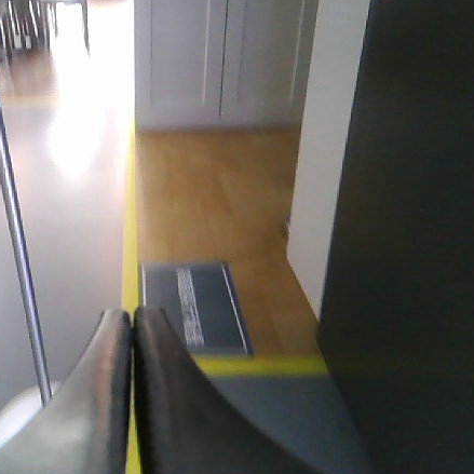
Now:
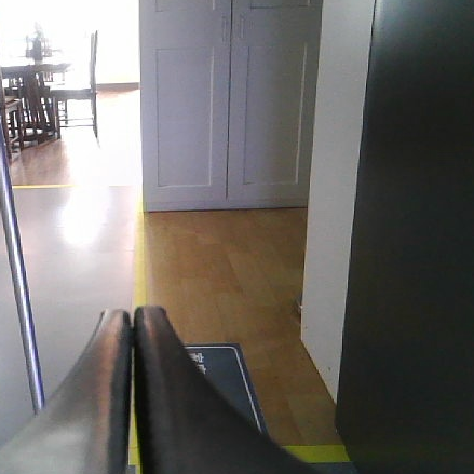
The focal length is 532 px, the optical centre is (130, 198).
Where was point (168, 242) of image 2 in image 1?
[160, 162]
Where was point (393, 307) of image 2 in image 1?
[380, 224]
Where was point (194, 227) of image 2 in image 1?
[187, 148]
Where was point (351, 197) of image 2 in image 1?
[347, 115]
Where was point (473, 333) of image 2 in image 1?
[458, 249]
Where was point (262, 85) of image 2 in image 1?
[263, 0]
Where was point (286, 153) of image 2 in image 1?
[283, 73]
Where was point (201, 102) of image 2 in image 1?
[198, 16]
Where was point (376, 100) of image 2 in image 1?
[381, 13]
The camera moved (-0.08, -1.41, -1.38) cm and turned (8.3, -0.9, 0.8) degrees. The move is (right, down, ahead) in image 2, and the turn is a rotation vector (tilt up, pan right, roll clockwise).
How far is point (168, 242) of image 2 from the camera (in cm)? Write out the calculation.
Match in image 1: (160, 162)
Lens distortion: small
With the camera's turn undone = (160, 162) rotated by (-8.3, 0.9, -0.8) degrees = (168, 239)
Shift in y = 239 − 242 = -3 px, too small to triangulate
Depth ≈ 261.2 cm
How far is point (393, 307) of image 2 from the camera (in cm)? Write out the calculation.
Match in image 1: (380, 224)
Lens distortion: small
With the camera's turn undone = (380, 224) rotated by (-8.3, 0.9, -0.8) degrees = (396, 299)
Shift in y = 299 − 307 = -8 px, too small to triangulate
Depth ≈ 102.0 cm
